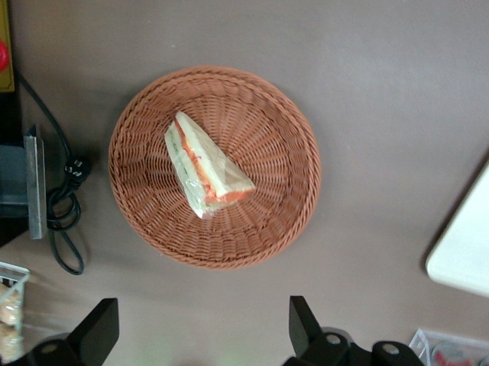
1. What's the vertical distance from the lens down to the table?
Approximately 43.9 centimetres
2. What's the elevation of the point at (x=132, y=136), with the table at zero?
Approximately 3.9 centimetres
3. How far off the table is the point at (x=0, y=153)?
Approximately 6.9 centimetres
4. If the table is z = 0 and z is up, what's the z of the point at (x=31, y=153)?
Approximately 9.3 centimetres
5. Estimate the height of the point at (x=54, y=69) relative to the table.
Approximately 0.0 centimetres
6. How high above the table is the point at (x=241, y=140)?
Approximately 1.7 centimetres
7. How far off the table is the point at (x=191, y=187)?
Approximately 12.2 centimetres
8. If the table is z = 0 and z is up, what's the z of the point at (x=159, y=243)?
Approximately 4.9 centimetres
